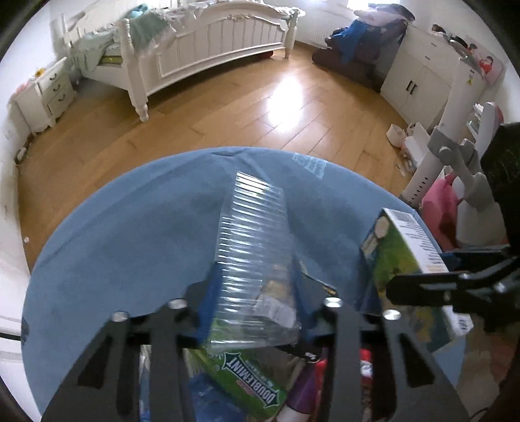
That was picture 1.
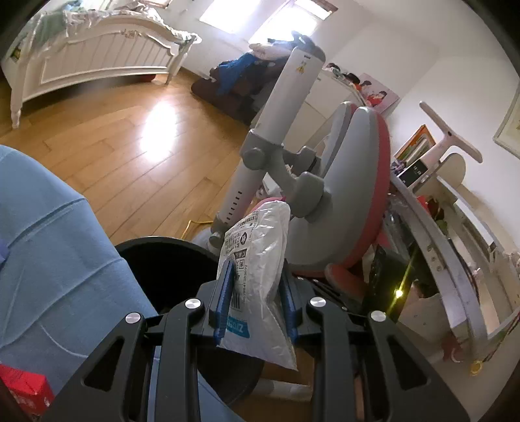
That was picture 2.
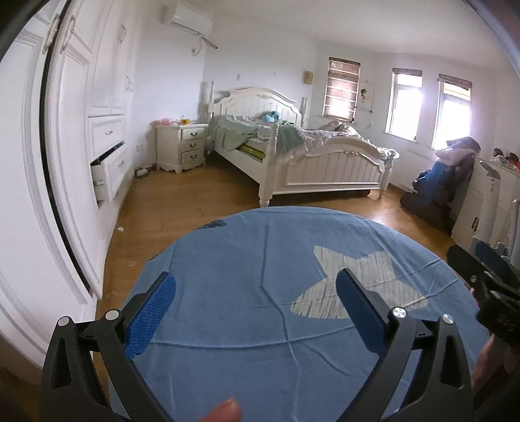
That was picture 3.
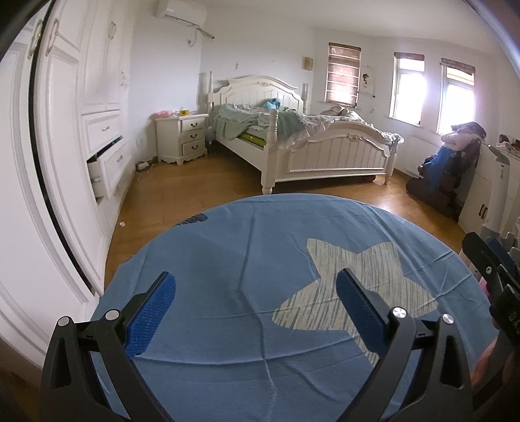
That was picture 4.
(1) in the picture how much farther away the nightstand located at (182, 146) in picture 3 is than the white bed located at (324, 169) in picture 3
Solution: 20.3 in farther.
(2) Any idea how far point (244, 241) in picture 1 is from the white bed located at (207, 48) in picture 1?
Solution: Around 61.4 in.
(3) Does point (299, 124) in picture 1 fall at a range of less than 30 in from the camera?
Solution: no
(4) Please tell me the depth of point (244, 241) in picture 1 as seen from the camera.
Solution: About 5.2 in from the camera.
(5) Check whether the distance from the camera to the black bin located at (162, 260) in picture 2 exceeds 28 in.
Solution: no
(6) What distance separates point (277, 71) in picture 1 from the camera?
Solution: Depth: 61.3 in.
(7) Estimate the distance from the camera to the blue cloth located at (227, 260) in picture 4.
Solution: It's 9.0 in away.
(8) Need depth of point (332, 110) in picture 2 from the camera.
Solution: Around 64.6 in.
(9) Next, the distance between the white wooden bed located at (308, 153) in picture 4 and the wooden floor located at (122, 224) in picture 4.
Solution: Just about 61.0 in.
